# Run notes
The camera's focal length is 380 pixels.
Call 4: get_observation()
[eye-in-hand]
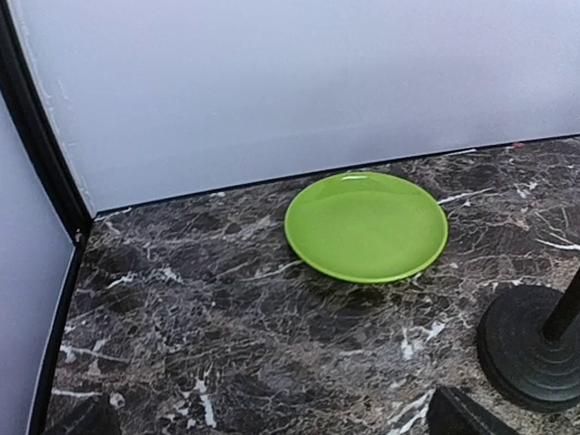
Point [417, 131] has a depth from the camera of 471 millimetres.
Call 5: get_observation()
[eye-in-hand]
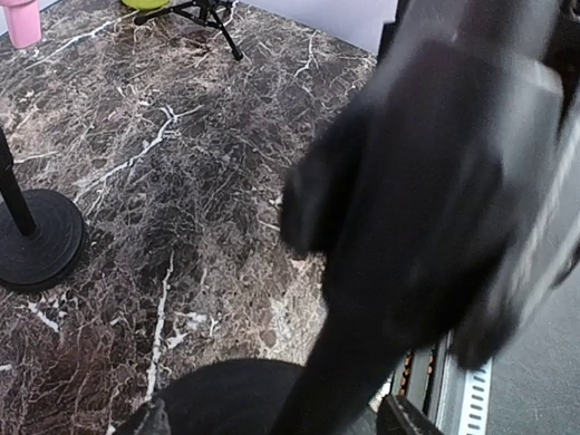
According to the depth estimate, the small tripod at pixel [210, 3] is 553 millimetres from the camera.
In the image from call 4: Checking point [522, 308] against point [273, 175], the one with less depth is point [522, 308].
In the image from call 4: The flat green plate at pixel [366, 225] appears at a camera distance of 357 millimetres.
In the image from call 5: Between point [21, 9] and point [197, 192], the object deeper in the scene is point [197, 192].
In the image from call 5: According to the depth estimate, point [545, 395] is 370 millimetres from the camera.
